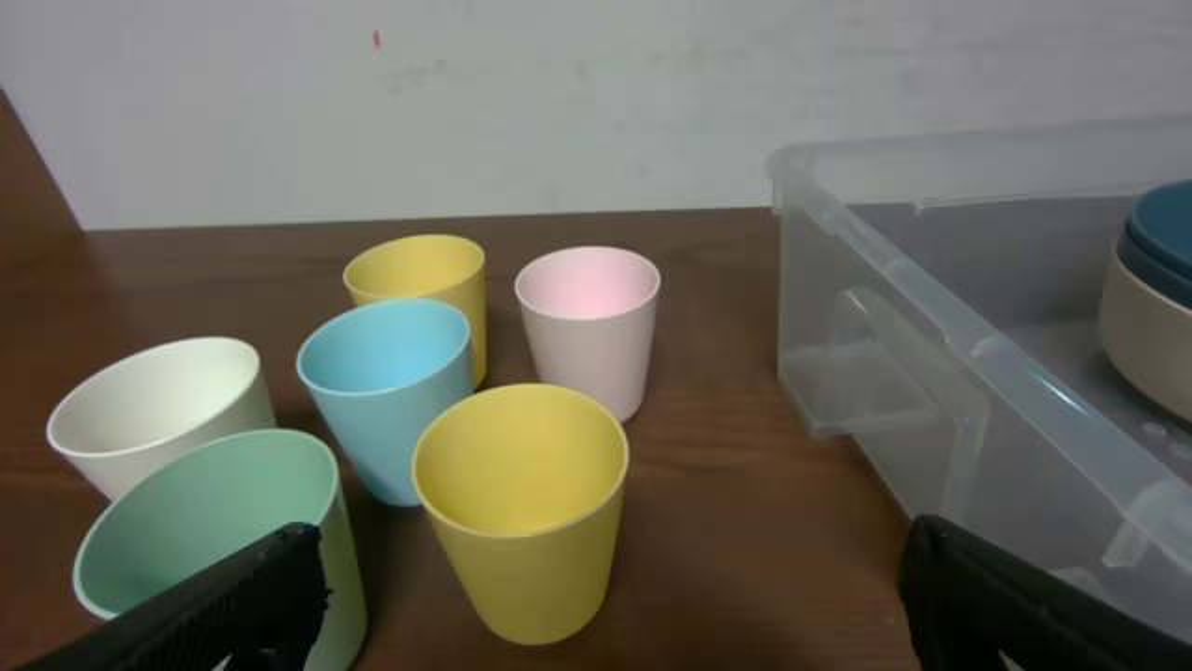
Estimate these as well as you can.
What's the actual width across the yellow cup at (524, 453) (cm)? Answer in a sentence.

I'd put it at 7 centimetres.

